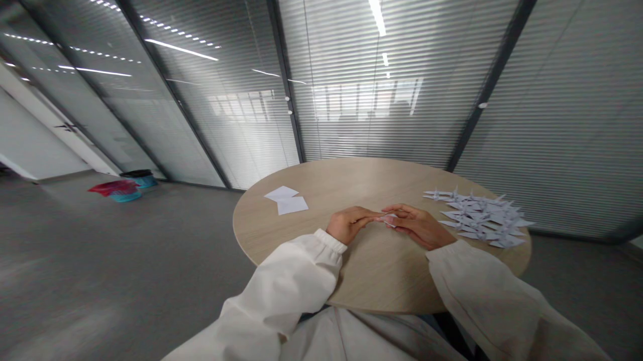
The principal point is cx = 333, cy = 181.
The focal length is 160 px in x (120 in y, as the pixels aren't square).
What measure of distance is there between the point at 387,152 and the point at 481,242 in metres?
1.628

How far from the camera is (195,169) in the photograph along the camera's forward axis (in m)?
2.009

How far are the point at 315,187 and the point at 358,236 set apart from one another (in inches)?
11.70

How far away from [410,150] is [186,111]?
2.343 m

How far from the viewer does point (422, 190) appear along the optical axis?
1.797ft

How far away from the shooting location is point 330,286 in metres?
0.240

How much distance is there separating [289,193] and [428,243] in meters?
0.432

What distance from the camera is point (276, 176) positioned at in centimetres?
68.9

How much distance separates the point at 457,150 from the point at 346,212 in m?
1.089

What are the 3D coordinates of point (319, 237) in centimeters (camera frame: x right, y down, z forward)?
(-2.4, 13.0, 28.1)

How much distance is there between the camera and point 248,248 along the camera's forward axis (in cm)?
34.9

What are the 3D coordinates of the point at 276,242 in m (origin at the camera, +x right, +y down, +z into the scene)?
(-0.129, 0.184, 0.365)

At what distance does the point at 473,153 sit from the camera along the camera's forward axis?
0.973 m

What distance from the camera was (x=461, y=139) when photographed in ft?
3.134

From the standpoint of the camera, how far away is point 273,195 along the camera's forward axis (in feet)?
1.801

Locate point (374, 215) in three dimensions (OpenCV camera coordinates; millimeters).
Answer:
(78, 84, 299)

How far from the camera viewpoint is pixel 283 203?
50.2 centimetres
